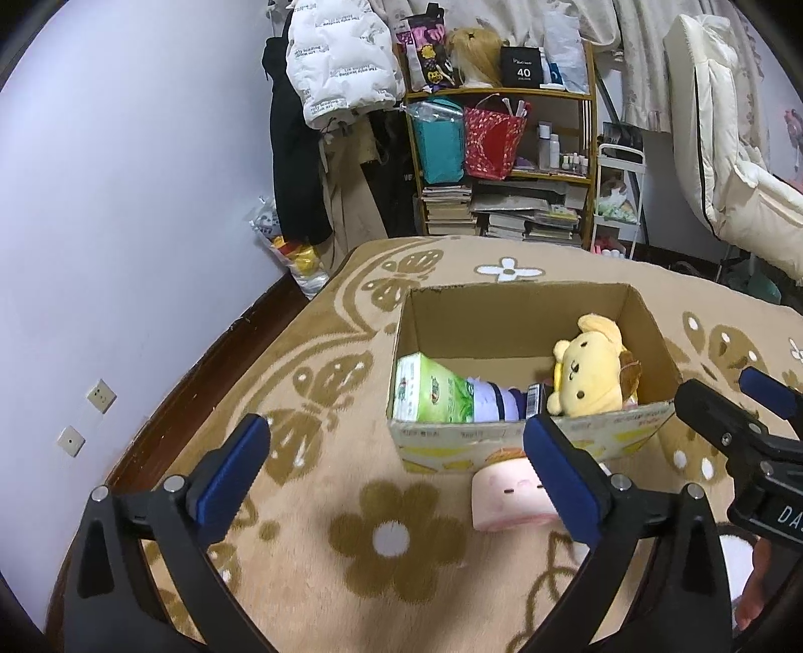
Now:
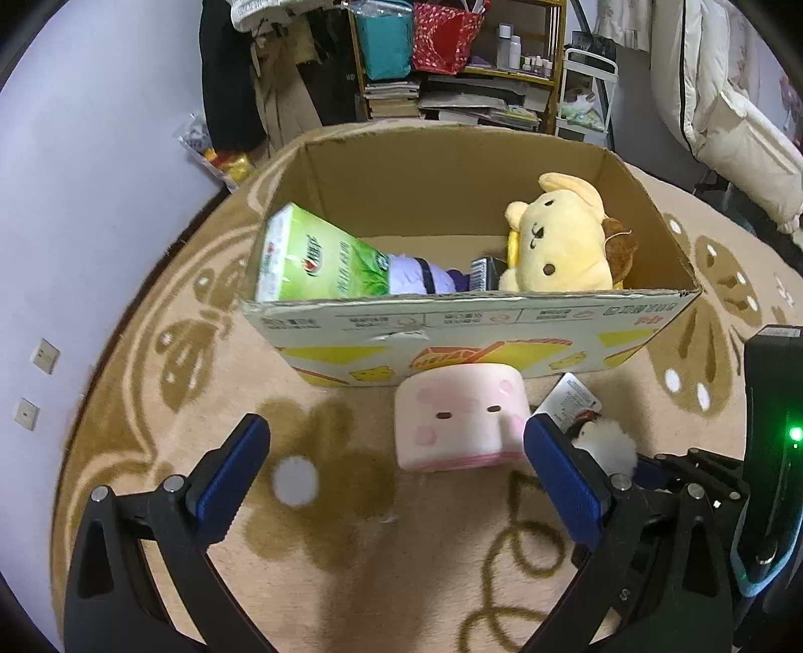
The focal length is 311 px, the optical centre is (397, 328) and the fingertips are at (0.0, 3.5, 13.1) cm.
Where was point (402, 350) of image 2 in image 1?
[484, 450]
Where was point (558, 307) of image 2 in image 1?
[583, 422]
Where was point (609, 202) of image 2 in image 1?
[627, 333]
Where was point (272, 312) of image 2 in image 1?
[412, 427]
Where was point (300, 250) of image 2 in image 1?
[428, 388]
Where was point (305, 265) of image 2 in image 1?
[431, 397]
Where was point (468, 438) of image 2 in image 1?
[524, 506]
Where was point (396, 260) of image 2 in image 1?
[477, 386]
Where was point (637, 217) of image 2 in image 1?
[647, 345]
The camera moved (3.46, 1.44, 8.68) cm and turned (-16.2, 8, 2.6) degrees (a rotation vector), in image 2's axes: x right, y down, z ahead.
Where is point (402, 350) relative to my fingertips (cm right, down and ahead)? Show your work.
In image 1: (484, 450)
Lens distortion: too large to triangulate
Estimated depth ≈ 15.6 cm
Right of the camera = (x − centre x) × depth / focal length = (402 − 397) × 15.6 / 311 = 0.3 cm
Down from the camera = (y − centre y) × depth / focal length = (350 − 328) × 15.6 / 311 = 1.1 cm
Offset = (right, down, depth) − fingertips = (0.3, 1.1, 15.6) − (0.0, 3.5, 13.1) = (0.3, -2.4, 2.5) cm
Is that point where the fingertips would close? no
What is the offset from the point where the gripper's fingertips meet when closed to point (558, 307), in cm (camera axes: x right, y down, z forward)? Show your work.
In image 1: (583, 422)
Lens distortion: too large to triangulate
Estimated depth ≈ 12.0 cm
Right of the camera ≈ 6.9 cm
Down from the camera ≈ -0.9 cm
Offset = (right, down, depth) − fingertips = (6.9, -0.9, 12.0) − (0.0, 3.5, 13.1) = (6.9, -4.4, -1.1) cm
Is that point where the fingertips would close? no
